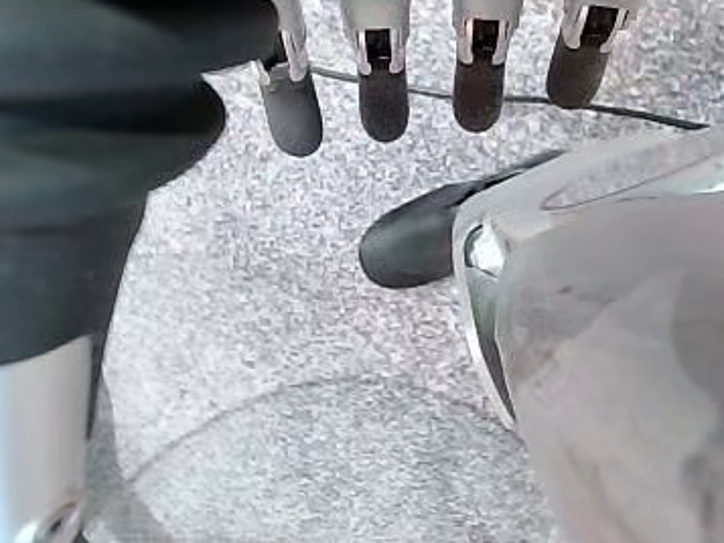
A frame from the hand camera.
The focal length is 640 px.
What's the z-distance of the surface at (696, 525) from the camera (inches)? The surface at (696, 525) is at a depth of 3.7in.
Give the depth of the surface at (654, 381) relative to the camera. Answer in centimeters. In camera coordinates, the surface at (654, 381) has a depth of 11.8cm.
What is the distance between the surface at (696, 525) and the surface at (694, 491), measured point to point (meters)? Between the surface at (696, 525) and the surface at (694, 491), the distance is 0.005m.
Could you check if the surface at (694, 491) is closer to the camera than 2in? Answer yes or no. no
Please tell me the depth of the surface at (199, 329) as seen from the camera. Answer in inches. The range from the camera to the surface at (199, 329) is 23.1in.
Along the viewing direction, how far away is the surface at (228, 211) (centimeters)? In camera coordinates, the surface at (228, 211) has a depth of 56.8cm.
